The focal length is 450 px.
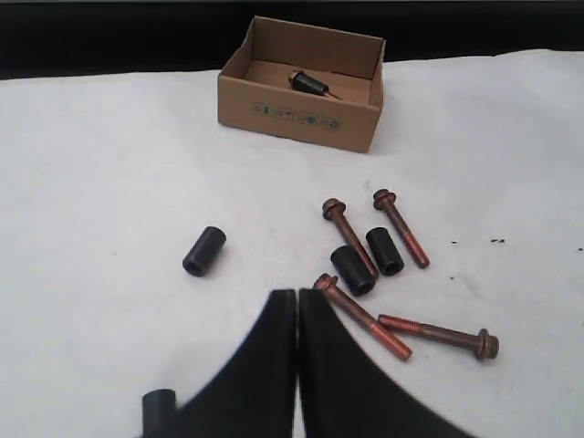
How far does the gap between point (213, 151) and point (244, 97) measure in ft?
0.188

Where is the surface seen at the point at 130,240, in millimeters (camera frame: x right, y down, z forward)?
(-115, 29, 322)

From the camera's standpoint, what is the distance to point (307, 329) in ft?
0.309

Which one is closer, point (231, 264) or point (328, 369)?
point (328, 369)

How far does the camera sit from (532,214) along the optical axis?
393mm

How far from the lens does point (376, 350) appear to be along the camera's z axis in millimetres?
281

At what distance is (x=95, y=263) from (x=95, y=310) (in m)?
0.038

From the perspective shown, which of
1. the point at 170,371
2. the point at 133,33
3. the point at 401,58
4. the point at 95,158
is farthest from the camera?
the point at 401,58

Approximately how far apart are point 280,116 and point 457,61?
1.027ft

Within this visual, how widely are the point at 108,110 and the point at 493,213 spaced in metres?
0.364

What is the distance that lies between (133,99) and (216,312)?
262 millimetres

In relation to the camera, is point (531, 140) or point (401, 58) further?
point (401, 58)

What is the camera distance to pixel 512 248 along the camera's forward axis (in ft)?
1.181

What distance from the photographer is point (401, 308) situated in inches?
12.05

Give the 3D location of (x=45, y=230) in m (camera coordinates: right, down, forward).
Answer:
(-0.174, 0.022, 0.320)

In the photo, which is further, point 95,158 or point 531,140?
point 531,140

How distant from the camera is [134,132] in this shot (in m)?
0.413

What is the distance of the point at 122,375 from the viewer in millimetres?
253

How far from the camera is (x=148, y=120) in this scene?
1.406 feet

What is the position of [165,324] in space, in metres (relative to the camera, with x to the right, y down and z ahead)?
(-0.078, 0.077, 0.278)

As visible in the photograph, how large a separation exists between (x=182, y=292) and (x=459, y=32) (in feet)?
1.821

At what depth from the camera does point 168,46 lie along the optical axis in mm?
540

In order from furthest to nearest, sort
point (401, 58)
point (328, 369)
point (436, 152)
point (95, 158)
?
1. point (401, 58)
2. point (436, 152)
3. point (95, 158)
4. point (328, 369)
